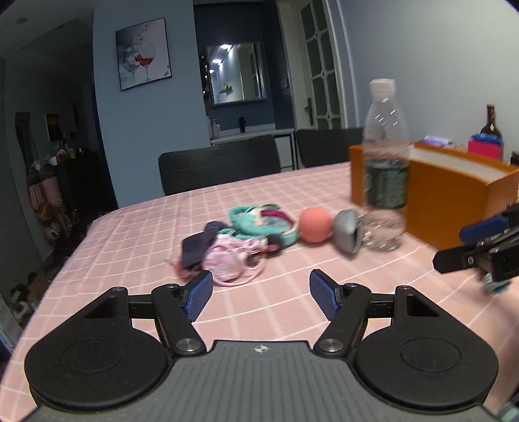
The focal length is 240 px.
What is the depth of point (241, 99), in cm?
235.5
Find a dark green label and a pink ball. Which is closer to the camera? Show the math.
Dark green label: pixel (386, 178), depth ≈ 25.6 cm
Pink ball: pixel (316, 221), depth ≈ 32.5 cm
Comparison: 25.6 < 32.5
Answer: dark green label
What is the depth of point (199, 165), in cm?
75.3
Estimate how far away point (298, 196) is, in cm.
54.5
